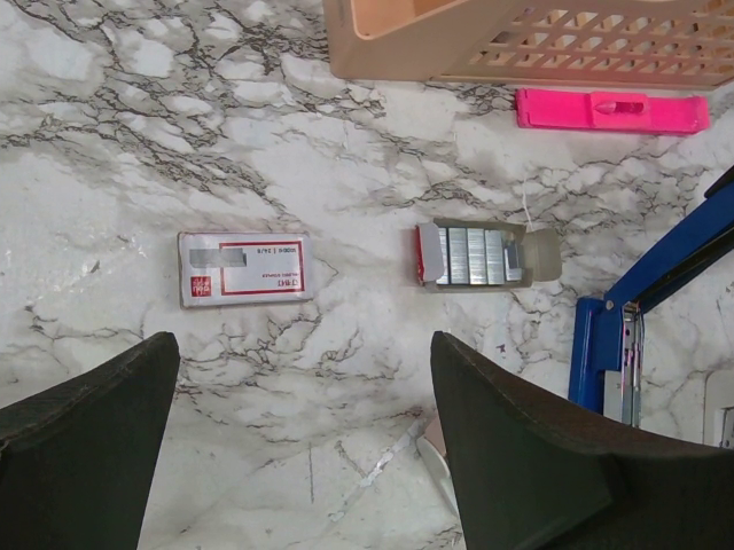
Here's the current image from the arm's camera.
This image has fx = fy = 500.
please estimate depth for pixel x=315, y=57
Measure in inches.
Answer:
11.6 in
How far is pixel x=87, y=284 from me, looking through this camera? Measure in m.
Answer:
0.237 m
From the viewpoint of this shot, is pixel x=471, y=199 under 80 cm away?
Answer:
Yes
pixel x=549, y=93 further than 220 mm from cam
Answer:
Yes
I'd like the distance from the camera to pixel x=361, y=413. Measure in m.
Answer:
0.282 m
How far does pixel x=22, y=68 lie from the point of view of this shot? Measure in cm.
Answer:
23.6 cm
